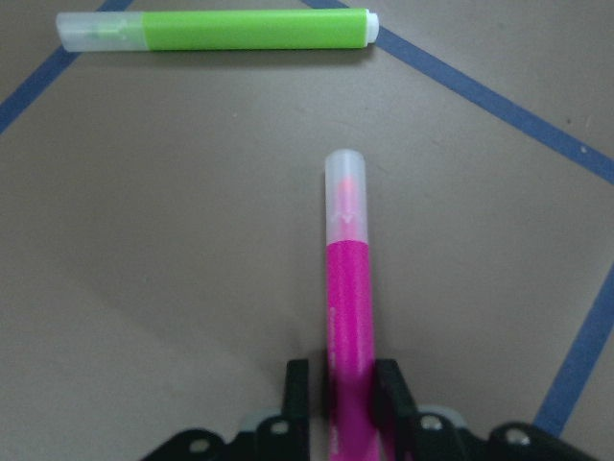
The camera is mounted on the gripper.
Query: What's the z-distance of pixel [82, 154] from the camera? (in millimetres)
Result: approx. 182 mm
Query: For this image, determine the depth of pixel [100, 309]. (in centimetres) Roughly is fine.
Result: approx. 16 cm
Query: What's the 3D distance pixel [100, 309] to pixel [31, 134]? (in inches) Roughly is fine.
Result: approx. 3 in
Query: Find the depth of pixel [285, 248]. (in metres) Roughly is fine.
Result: approx. 0.17 m
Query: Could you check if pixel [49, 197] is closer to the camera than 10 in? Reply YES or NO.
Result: YES
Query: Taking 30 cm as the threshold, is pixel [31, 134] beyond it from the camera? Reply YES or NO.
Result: NO
